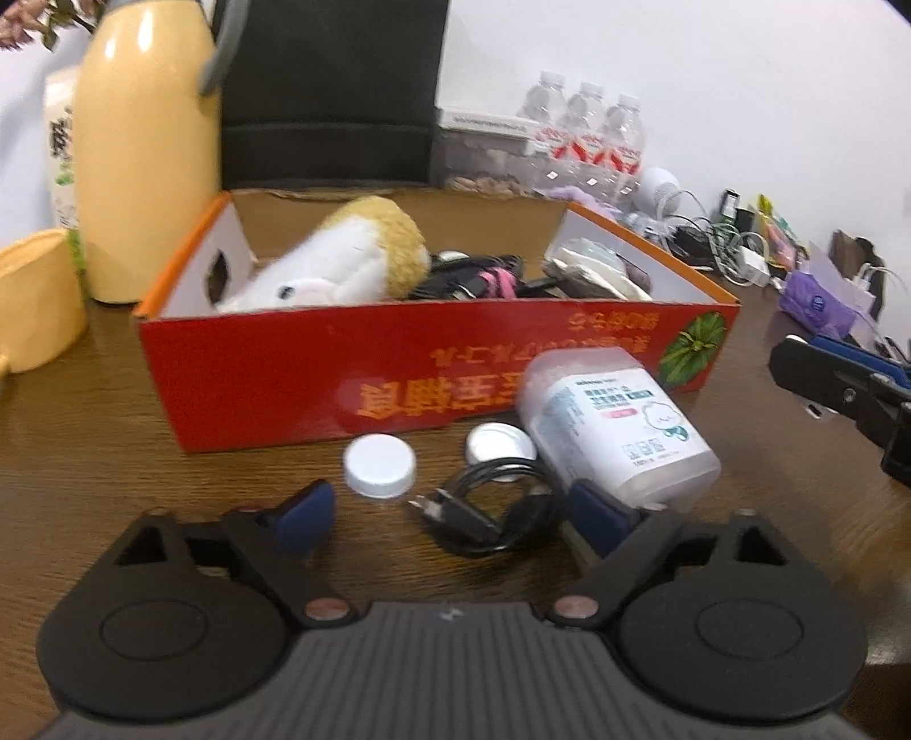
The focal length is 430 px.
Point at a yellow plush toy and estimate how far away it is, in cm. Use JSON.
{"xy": [365, 255], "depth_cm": 18.9}
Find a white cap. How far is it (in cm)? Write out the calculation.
Position in the image: (381, 463)
Edges: (343, 466), (415, 466)
Apparent size = 415 - 343 = 72 px
Actual size ~ 3.0 cm
Distance from the camera = focal length * actual size / apparent size = 430 * 3.0 / 72 = 17.9 cm
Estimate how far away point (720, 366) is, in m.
0.31
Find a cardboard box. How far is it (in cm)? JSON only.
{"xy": [263, 378], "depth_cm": 15.5}
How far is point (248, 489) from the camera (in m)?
0.16
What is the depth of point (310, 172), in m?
0.39
